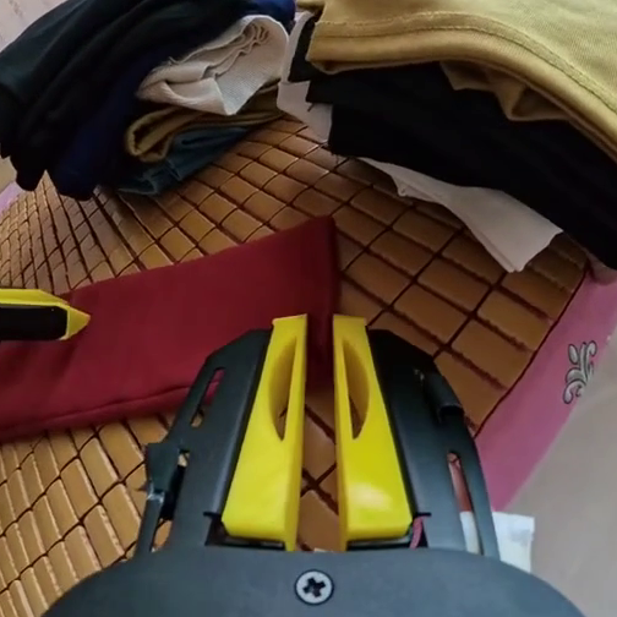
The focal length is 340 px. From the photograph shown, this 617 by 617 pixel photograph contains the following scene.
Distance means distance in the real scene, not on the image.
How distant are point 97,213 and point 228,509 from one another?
0.412 m

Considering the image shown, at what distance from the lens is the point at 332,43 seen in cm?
13.4

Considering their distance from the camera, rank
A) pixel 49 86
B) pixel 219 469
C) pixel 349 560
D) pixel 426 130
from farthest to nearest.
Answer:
pixel 49 86
pixel 426 130
pixel 219 469
pixel 349 560

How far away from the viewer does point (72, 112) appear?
21.9cm

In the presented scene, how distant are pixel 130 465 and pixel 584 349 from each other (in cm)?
29.4

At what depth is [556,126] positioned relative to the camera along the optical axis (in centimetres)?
10.0

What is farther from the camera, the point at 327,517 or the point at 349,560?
the point at 327,517

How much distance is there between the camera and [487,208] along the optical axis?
0.499 feet

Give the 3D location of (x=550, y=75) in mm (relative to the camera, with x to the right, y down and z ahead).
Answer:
(79, -78, 80)

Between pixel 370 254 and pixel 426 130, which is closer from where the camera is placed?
pixel 426 130

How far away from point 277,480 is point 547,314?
17.2 centimetres

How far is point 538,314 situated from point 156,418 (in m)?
0.235

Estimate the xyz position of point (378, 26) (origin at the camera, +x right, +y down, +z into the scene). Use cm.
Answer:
(3.0, -12.2, 11.8)

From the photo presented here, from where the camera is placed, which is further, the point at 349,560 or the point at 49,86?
the point at 49,86

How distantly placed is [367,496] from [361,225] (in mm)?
193

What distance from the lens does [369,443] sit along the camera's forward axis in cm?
7.2

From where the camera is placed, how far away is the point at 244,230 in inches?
10.24

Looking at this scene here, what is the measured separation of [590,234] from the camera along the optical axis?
0.117 meters

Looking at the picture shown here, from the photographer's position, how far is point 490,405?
150 millimetres

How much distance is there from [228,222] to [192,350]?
4.69 inches

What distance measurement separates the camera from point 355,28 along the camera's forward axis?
0.412 ft

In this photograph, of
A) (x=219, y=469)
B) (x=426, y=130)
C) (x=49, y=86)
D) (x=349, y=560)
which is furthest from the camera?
(x=49, y=86)

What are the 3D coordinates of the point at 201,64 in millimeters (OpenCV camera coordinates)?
(-96, -218, 254)
